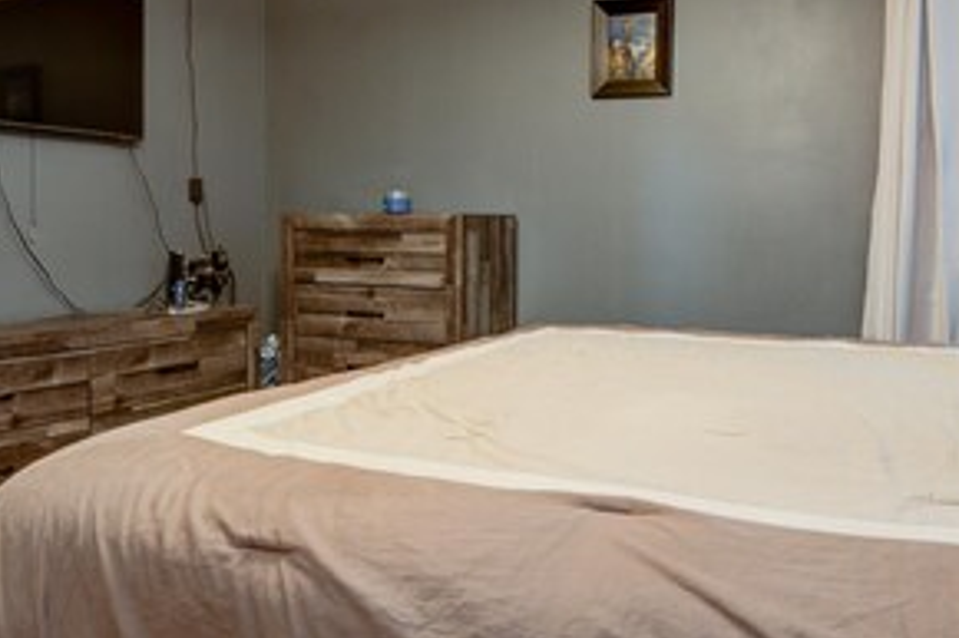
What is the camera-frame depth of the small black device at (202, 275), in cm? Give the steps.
Edges: (162, 279), (235, 279)
True size across the line of sight ≈ 31.2 cm
Size in the image = 235 − 162 = 73 px
Focal length ≈ 860 px
Distance from the camera = focal length × true size / size in the image = 860 × 31.2 / 73 = 367.6 cm
